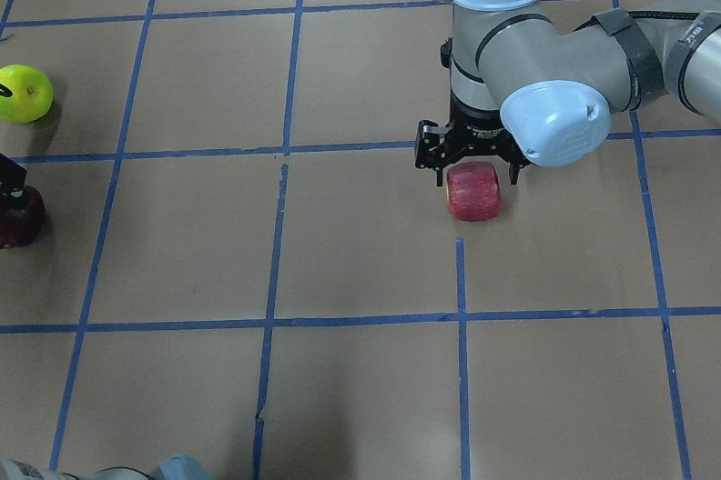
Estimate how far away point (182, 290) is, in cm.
81.9
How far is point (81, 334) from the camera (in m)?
0.803
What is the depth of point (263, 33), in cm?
97.9
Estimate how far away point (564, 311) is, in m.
0.781
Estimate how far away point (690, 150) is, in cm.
86.1
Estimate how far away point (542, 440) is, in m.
0.720
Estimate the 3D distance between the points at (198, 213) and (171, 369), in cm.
20.2
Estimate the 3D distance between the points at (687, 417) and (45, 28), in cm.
107.2
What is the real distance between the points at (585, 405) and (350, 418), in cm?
27.4
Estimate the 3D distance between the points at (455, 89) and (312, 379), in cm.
39.9
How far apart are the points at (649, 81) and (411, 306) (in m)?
0.437
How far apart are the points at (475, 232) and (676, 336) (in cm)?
27.4
